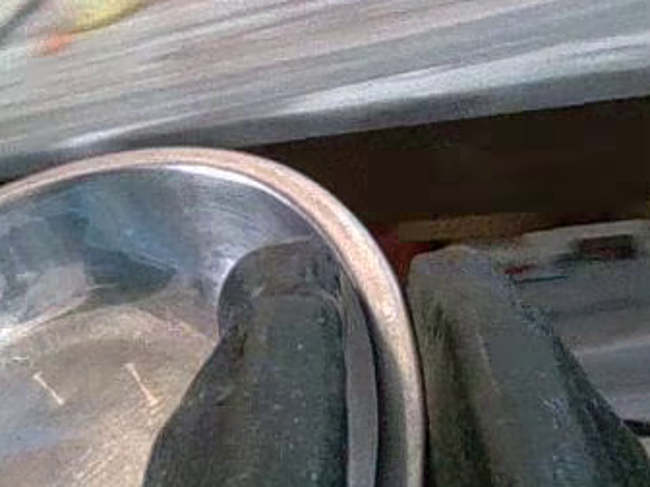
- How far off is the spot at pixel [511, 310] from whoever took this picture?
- 81 mm
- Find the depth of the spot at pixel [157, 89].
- 468 mm
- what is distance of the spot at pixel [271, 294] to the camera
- 83 mm
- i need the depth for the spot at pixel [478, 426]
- 68 mm
